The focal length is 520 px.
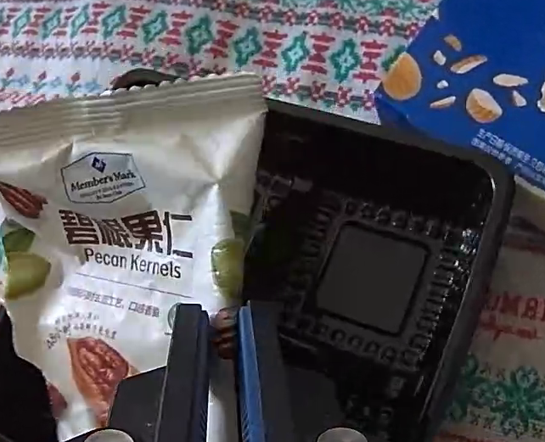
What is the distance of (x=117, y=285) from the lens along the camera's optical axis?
125 millimetres

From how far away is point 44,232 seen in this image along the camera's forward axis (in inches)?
5.25

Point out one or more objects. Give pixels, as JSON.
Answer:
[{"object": "black plastic tray", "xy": [390, 257]}]

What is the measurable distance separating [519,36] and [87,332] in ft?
0.429

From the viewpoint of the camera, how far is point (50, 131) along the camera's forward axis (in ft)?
0.408

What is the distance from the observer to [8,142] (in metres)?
0.127

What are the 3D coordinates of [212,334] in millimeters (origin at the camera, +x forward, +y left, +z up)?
(111, 11, -21)

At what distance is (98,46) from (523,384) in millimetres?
177

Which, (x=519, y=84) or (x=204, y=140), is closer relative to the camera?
(x=204, y=140)

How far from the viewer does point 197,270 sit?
0.116 meters

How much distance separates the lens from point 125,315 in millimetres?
122

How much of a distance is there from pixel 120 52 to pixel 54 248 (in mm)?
96

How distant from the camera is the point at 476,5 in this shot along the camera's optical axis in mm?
152

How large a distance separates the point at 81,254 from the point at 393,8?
124mm

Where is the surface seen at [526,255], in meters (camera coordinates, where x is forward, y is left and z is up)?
(0.148, -0.067, -0.010)

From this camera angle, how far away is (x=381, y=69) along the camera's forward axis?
177mm
